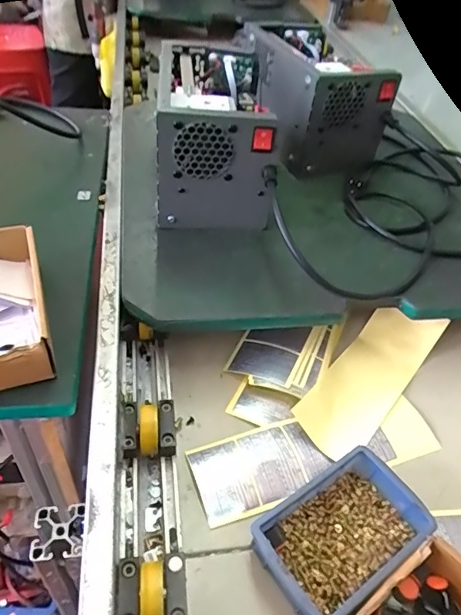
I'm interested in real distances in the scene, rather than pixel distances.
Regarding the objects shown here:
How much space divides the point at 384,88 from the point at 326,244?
27.0 cm

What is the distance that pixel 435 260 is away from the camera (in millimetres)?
621

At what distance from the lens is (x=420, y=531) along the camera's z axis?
404 millimetres

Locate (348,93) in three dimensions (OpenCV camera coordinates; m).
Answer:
(0.174, -0.314, 0.690)

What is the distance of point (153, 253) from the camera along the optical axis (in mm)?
600

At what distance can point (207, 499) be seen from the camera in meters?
0.456

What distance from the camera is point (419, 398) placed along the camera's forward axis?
57.1 cm

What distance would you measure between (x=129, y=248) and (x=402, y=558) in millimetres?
448

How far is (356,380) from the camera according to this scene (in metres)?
0.591

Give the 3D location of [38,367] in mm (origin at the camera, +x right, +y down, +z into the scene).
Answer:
(-174, 55, 427)

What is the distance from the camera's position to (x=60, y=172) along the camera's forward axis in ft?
2.405

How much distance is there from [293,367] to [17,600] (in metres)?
0.681

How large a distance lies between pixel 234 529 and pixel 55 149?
0.611 meters

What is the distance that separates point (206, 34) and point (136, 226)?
1.314 meters

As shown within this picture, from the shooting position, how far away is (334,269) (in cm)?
60.6

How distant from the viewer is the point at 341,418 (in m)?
0.542

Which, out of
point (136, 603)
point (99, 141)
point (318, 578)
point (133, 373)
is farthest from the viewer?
point (99, 141)

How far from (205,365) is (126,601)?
27.5cm

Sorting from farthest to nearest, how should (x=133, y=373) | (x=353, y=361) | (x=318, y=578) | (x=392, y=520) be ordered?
1. (x=353, y=361)
2. (x=133, y=373)
3. (x=392, y=520)
4. (x=318, y=578)

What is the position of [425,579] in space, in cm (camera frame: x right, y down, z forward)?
(16.8, 23.5, 40.7)

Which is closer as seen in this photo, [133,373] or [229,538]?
[229,538]
